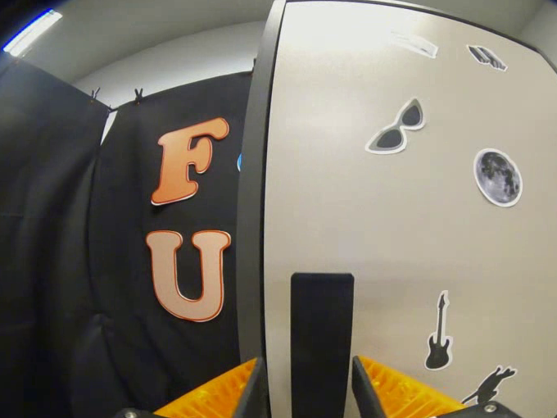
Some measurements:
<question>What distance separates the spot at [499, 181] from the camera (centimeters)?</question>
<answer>13.2</answer>
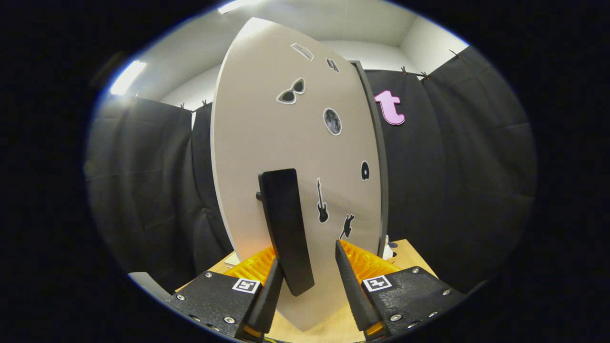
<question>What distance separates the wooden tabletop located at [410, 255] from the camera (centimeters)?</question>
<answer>58.4</answer>
